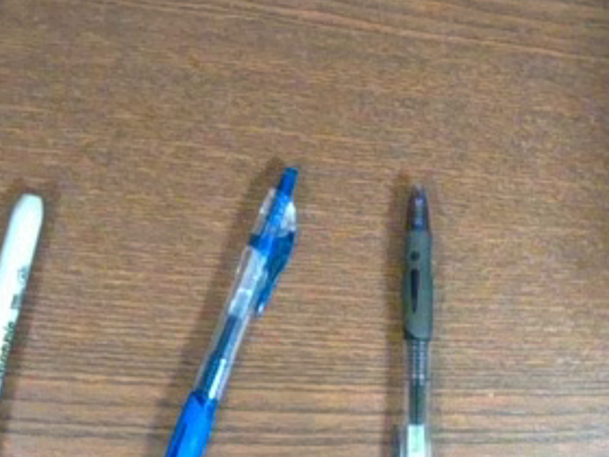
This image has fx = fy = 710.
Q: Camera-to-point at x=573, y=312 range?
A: From the viewpoint of this photo, the point at x=573, y=312 is 27.5 cm away.
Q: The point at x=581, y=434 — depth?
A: The point at x=581, y=434 is at a depth of 27.2 cm.
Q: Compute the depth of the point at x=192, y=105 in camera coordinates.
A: From the lens, the point at x=192, y=105 is about 27.2 cm away.
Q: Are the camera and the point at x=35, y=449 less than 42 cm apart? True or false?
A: true
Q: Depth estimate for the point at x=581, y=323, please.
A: The distance between the lens and the point at x=581, y=323 is 27.5 cm.
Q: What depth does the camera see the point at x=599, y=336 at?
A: Along the camera's viewing axis, the point at x=599, y=336 is 27.5 cm out.
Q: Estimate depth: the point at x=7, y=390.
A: The point at x=7, y=390 appears at a camera distance of 25.9 cm.
